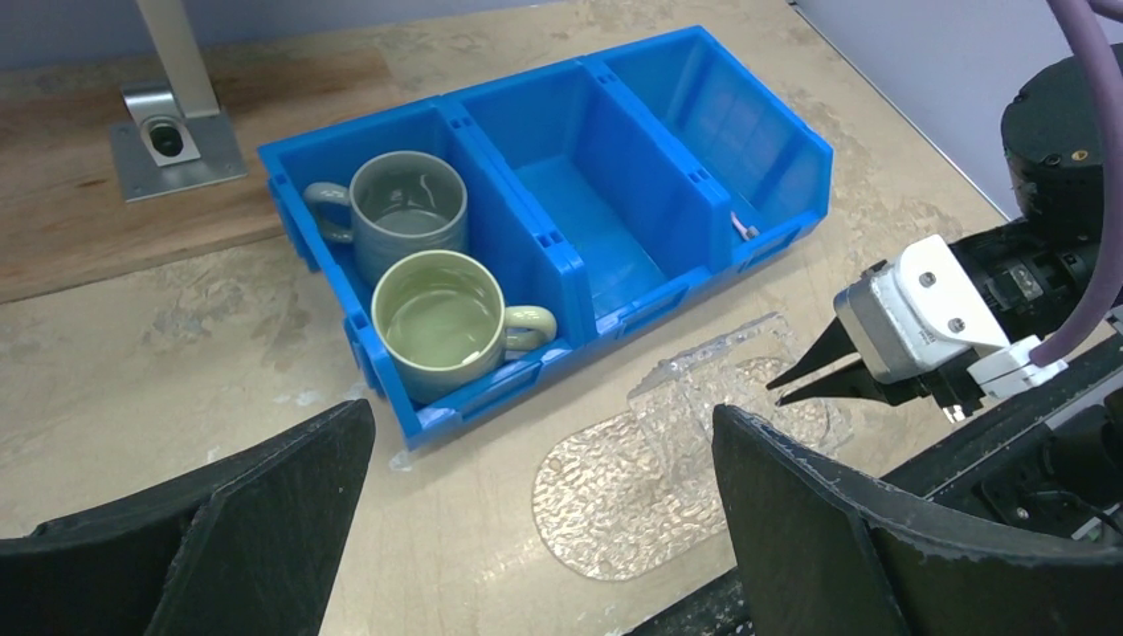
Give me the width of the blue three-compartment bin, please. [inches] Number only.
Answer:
9.9
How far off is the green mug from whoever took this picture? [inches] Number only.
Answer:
18.0
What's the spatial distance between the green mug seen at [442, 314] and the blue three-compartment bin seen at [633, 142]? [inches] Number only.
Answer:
9.2
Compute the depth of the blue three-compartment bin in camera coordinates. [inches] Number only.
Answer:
20.5
